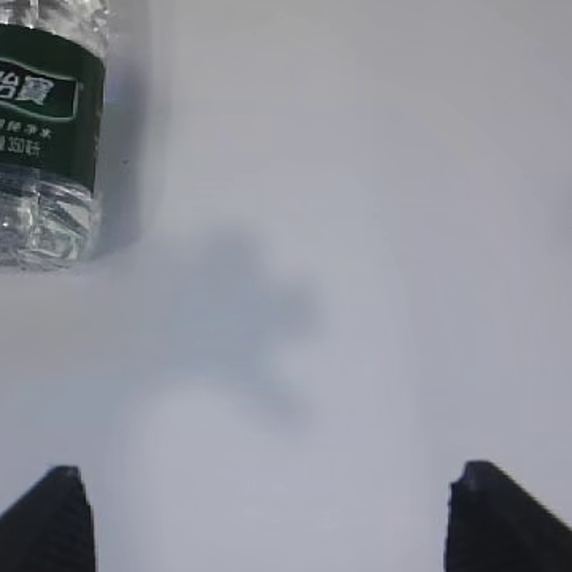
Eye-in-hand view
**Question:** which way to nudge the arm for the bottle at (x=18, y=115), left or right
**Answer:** Left, no doubt.

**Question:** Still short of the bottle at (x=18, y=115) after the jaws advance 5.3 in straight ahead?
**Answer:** Yep

